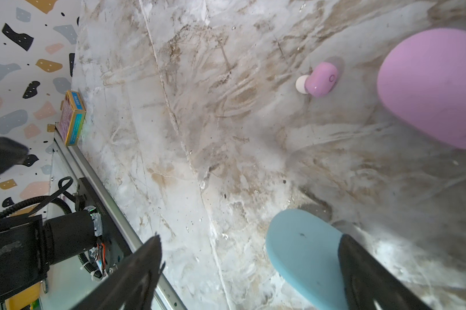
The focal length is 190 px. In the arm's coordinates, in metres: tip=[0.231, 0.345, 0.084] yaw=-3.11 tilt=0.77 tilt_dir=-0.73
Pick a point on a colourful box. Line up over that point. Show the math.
Colourful box: at (73, 117)
Where the gripper would land: (276, 224)
Gap right in the image ≈ -0.430 m
Gap up in the image ≈ 0.095 m
Image right, in the arm's axes = (cos(yaw), sin(yaw)) = (cos(-3.11), sin(-3.11)) = (-1.000, -0.032)
Image up, in the arm's axes = (-sin(yaw), cos(yaw)) = (0.032, -1.000)
Move = gap right · image right + gap up · image up = -0.430 · (-1.000, -0.032) + 0.095 · (0.032, -1.000) = (0.433, -0.081) m
Target = tip + move = (0.231, 0.345) + (0.433, -0.081) = (0.664, 0.264) m
Distance to move = √(0.433² + (-0.081)²) = 0.441 m
Lined up already (within 0.02 m)? 0.441 ≥ 0.02, so no
